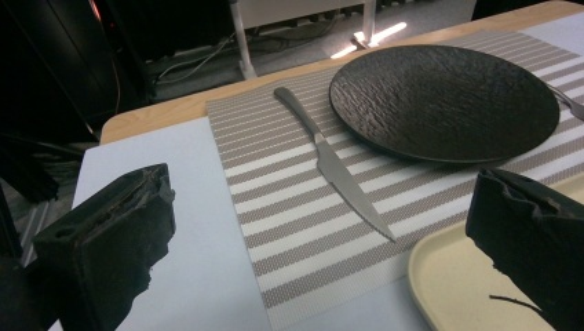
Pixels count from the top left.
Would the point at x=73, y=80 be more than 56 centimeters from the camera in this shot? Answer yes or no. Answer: yes
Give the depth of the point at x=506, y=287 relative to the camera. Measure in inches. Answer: 7.1 inches from the camera.
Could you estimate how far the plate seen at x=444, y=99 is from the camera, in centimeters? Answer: The depth is 31.2 centimeters.
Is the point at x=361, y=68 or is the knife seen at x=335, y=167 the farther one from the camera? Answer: Probably the point at x=361, y=68.
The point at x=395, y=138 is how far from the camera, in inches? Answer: I'd say 10.5 inches.
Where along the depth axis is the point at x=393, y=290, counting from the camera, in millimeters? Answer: It's 189 millimeters away.
